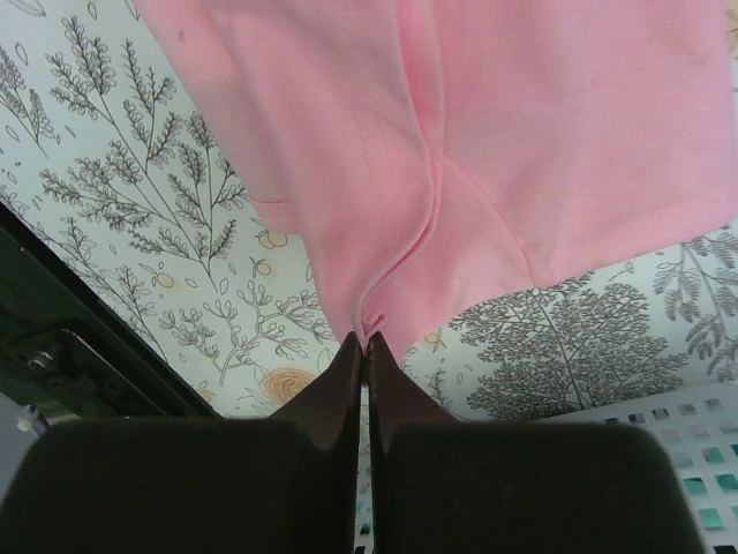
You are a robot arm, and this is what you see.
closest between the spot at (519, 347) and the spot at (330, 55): The spot at (330, 55)
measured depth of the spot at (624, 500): 1.2 inches
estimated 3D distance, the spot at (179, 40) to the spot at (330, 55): 2.0 inches
